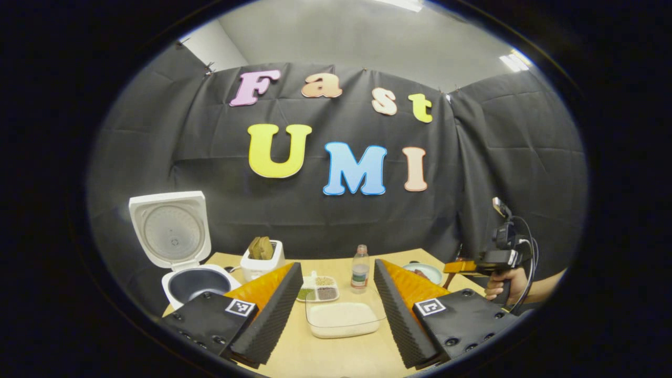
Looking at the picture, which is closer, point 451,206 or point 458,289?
point 458,289

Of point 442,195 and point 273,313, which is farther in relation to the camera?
point 442,195

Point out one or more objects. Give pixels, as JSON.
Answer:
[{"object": "clear rice tray", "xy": [344, 319]}, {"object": "white rice cooker", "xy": [197, 283]}]

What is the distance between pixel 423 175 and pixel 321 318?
1097 millimetres

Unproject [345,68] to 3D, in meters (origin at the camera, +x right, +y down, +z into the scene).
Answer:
(0.062, -0.998, 0.872)

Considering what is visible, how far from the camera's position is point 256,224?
2.813 ft

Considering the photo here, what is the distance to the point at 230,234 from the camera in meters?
0.82

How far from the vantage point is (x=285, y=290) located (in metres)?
0.09

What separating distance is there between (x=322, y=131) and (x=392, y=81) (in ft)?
2.42

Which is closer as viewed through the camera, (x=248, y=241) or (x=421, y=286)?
(x=421, y=286)

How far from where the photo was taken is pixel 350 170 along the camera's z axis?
942 millimetres

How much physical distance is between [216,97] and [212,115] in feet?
0.54

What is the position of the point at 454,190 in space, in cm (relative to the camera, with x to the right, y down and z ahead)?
(89.7, -2.1, 104.5)

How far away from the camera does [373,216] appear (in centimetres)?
99.4

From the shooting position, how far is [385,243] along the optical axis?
1035 mm

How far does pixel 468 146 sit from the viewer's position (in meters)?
0.88

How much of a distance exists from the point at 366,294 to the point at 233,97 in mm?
1380

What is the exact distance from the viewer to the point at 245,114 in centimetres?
78.0
